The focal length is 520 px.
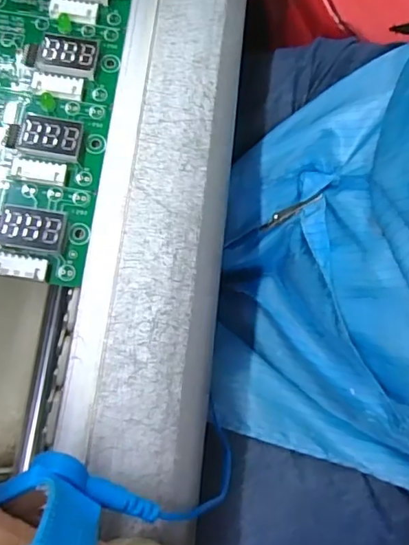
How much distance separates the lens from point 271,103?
1.234 ft

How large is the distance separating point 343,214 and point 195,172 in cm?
16.3

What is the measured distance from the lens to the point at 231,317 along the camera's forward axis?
40.4 cm

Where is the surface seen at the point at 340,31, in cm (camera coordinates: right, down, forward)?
(16.5, -29.1, 61.2)

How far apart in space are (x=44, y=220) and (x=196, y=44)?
0.094 metres

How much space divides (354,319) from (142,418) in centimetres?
18.3

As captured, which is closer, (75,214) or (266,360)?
(75,214)

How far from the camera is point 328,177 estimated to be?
339 millimetres

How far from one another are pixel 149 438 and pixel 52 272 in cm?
6.5

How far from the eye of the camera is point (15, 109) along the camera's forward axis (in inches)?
7.61

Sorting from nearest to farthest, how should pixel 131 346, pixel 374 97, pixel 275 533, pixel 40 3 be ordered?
pixel 131 346, pixel 40 3, pixel 374 97, pixel 275 533

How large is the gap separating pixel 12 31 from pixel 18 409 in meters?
0.192

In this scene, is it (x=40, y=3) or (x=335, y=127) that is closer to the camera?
(x=40, y=3)

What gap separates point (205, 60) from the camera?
19.9cm

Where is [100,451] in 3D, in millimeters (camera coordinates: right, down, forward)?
(-33, 55, 174)

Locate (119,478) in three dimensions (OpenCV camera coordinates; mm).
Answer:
(-27, 62, 174)

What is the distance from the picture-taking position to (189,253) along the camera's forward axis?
0.189m

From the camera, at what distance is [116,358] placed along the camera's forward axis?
179mm

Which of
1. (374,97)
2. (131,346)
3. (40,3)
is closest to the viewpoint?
(131,346)

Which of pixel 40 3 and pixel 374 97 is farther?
pixel 374 97

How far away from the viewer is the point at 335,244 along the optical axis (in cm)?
34.1

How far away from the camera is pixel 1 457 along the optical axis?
279 mm

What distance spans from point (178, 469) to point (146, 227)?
0.078 meters
